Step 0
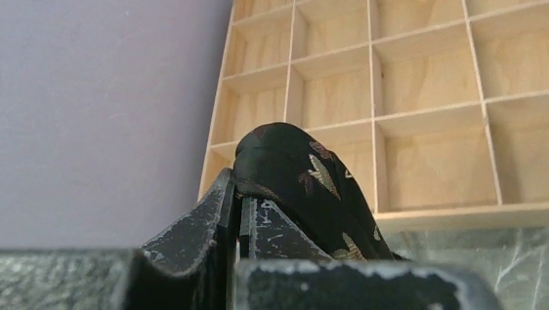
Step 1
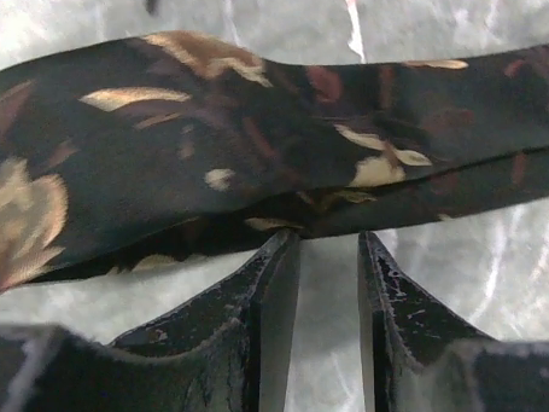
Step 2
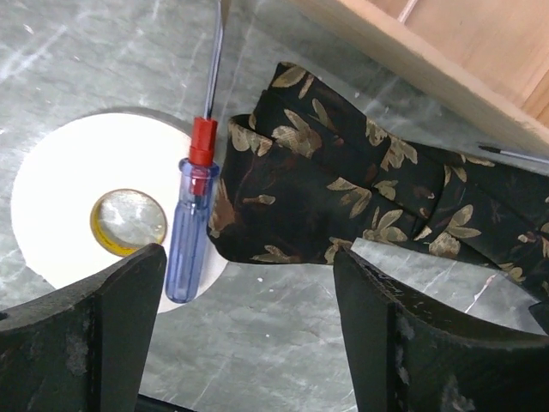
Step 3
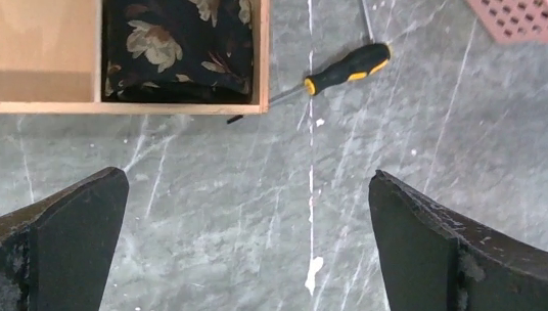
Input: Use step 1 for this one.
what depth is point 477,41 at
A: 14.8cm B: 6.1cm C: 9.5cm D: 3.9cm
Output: A
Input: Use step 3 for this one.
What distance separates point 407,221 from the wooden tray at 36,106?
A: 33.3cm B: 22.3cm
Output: B
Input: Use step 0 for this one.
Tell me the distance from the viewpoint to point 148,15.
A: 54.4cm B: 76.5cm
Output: A
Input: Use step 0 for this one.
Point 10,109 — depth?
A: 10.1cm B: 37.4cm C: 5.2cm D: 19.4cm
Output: B
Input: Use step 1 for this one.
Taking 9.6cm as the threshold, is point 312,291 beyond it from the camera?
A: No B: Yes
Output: B
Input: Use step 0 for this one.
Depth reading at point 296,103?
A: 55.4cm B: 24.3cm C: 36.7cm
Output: A
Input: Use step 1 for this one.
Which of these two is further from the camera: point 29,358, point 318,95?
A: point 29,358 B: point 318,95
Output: B
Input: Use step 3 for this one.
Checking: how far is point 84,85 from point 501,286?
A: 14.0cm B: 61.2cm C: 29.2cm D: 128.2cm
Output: C
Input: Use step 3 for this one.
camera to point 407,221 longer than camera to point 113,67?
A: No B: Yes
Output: A
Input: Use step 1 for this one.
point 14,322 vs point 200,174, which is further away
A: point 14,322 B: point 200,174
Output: A
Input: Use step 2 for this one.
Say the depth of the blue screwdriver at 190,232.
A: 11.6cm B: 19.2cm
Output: B
